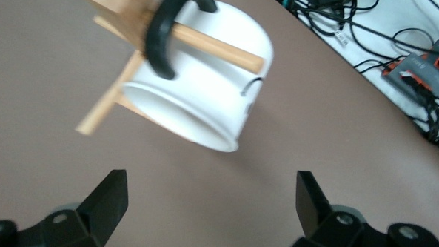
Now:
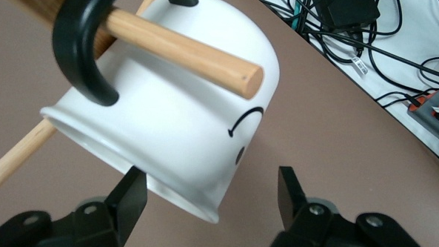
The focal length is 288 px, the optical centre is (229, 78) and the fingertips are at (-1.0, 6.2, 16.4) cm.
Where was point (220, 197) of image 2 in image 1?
[238, 133]
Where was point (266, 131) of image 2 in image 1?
[264, 96]
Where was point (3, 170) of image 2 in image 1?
[94, 124]
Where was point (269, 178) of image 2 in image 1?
[267, 135]
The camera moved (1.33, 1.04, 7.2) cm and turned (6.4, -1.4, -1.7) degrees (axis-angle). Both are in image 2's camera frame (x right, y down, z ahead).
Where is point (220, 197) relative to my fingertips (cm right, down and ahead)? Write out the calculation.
In image 1: (238, 133)
Lens distortion: small
Without the rotation = (238, 133) rotated by (-6.4, 1.4, 1.7) degrees = (243, 168)
Shift in y = 168 - 197 = -29 px
Pixels from centre = 168 - 78 = 90 px
Depth = (focal length × move down - pixels from centre × move ahead) / shift = (288 × 1.04 - 90 × 7.2) / (-29) = (299.52 - 648) / (-29) = -348.48 / (-29) = 12.0 cm
Right of the camera = (x - centre x) × depth / focal length = (220 - 229) × 12.0 / 288 = -0.4 cm
Down from the camera = (y - centre y) × depth / focal length = (197 - 78) × 12.0 / 288 = 5.0 cm
From the fingertips = (right, down, depth) - fingertips = (-0.4, 5.0, 12.0) - (-1.0, 6.2, 16.4) = (0.6, -1.2, -4.4) cm
If I closed now, would that point be between the fingertips? maybe
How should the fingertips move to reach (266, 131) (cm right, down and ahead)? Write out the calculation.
In image 1: (264, 96)
Lens distortion: small
Without the rotation = (264, 96) rotated by (-6.4, 1.4, 1.7) degrees = (271, 130)
Shift in x = 271 - 266 = 5 px, too small to triangulate
Depth by eye ≈ 41.4 cm
Right of the camera = (x - centre x) × depth / focal length = (266 - 229) × 41.4 / 288 = 5.3 cm
Down from the camera = (y - centre y) × depth / focal length = (131 - 78) × 41.4 / 288 = 7.6 cm
From the fingertips = (right, down, depth) - fingertips = (5.3, 7.6, 41.4) - (-1.0, 6.2, 16.4) = (6.3, 1.4, 25.0) cm
If I closed now, would that point be between the fingertips? no
